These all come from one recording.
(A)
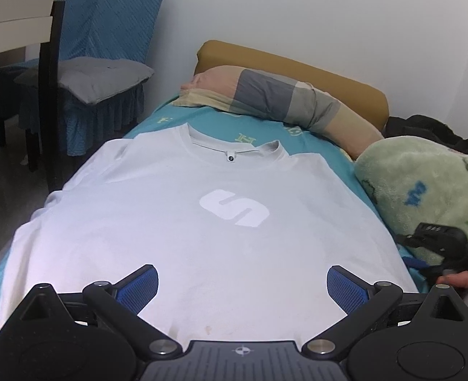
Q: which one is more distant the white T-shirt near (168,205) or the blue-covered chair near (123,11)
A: The blue-covered chair
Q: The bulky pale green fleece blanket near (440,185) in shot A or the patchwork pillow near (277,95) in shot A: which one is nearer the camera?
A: The bulky pale green fleece blanket
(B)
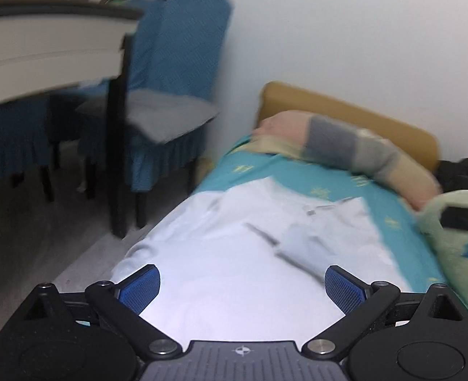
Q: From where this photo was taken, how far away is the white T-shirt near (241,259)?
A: About 36.6 centimeters
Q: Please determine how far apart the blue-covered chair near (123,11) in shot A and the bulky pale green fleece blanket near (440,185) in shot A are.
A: About 121.5 centimeters
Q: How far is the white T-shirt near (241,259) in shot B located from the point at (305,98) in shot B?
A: About 85.9 centimeters
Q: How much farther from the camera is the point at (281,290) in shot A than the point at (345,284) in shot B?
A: 16.6 centimeters
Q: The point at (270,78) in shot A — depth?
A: About 78.0 centimeters
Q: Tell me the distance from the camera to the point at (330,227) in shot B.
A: About 45.2 centimeters
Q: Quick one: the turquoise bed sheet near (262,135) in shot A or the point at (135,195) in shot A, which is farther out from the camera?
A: The turquoise bed sheet near (262,135) in shot A
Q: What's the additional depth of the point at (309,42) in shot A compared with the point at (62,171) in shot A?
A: About 18.3 centimeters
